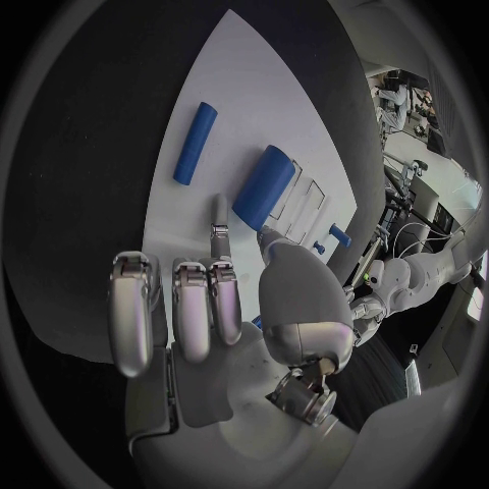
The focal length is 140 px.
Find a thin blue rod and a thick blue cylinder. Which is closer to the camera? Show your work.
Thin blue rod: at (195, 143), depth ~ 8.4 cm
Thick blue cylinder: at (263, 185), depth ~ 11.2 cm
Comparison: 8.4 < 11.2
Closer: thin blue rod
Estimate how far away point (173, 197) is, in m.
0.107
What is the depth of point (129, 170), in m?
0.084
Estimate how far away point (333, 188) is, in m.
0.195
